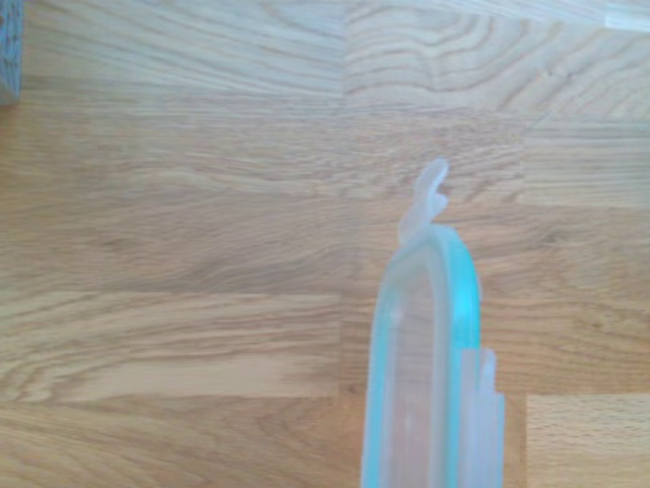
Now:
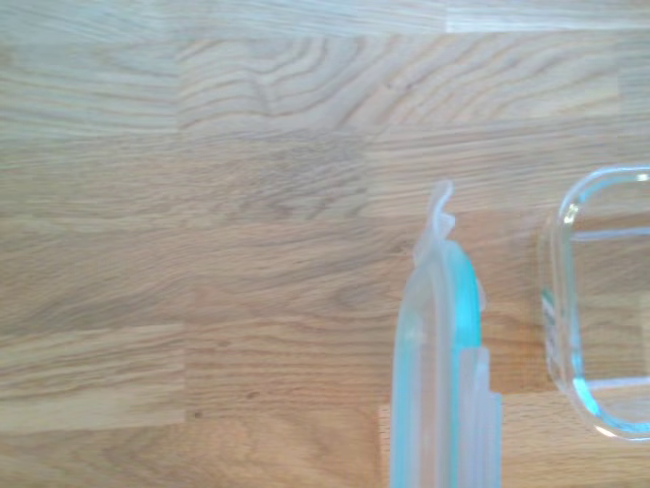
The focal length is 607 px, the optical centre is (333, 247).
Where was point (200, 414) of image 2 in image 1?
[353, 389]
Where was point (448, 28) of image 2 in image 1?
[607, 23]
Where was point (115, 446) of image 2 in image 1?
[266, 417]
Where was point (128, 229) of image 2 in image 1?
[289, 193]
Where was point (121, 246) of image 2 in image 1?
[281, 210]
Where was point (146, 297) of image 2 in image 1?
[304, 264]
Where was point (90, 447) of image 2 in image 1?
[241, 417]
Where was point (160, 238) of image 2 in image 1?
[321, 205]
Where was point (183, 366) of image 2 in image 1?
[337, 339]
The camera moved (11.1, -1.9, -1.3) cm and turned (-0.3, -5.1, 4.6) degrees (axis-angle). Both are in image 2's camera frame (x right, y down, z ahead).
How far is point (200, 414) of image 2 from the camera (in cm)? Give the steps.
Same point in image 1: (353, 389)
Lens distortion: small
Corrected for the turn = (353, 389) rotated by (0.3, 5.1, -4.6) degrees = (419, 382)
Disparity in x = 419 - 200 = 219 px
Pixels from centre = 419 - 333 = 86 px
Depth = (focal length * move right - pixels from centre * move ahead) / disparity = (607 * 11.1 - 86 * (-1.3)) / 219 = (6737.7 - (-111.8)) / 219 = 6849.5 / 219 = 31.3 cm
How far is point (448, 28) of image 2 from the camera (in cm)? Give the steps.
Same point in image 1: (607, 23)
Lens distortion: small
Corrected for the turn = (607, 23) rotated by (0.3, 5.1, -4.6) degrees = (655, -15)
Disparity in x = 655 - 448 = 207 px
Pixels from centre = 655 - 333 = 322 px
Depth = (focal length * move right - pixels from centre * move ahead) / disparity = (607 * 11.1 - 322 * (-1.3)) / 207 = (6737.7 - (-418.6)) / 207 = 7156.3 / 207 = 34.6 cm
